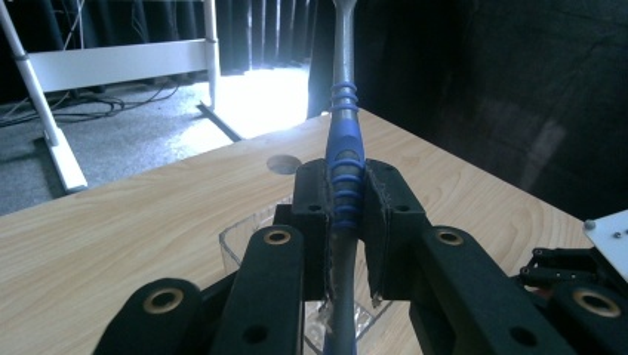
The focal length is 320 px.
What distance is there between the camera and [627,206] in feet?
3.267

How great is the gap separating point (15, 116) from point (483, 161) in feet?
7.100

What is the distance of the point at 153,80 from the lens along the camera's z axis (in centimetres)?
210.3

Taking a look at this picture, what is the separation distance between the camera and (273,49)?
2.587m

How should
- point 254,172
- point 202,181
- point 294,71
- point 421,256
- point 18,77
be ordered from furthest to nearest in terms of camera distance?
point 294,71
point 18,77
point 254,172
point 202,181
point 421,256

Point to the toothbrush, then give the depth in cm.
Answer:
(344, 173), 10.4 cm

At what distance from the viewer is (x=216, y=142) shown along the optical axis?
162.0 centimetres

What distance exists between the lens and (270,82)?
240.4 centimetres

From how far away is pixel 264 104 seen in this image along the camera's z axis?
206.9 cm

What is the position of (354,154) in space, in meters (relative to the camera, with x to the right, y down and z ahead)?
(0.014, -0.008, 0.110)

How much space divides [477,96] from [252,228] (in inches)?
49.60

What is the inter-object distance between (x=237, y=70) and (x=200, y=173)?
2.235m

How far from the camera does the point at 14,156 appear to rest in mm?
1344

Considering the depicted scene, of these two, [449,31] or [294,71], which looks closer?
[449,31]

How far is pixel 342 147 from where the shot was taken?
0.111 metres

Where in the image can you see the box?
(245, 241)

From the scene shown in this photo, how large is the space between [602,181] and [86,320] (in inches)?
52.95

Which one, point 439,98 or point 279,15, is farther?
point 279,15

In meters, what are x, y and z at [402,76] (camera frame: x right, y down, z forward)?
(0.388, -0.450, 1.417)
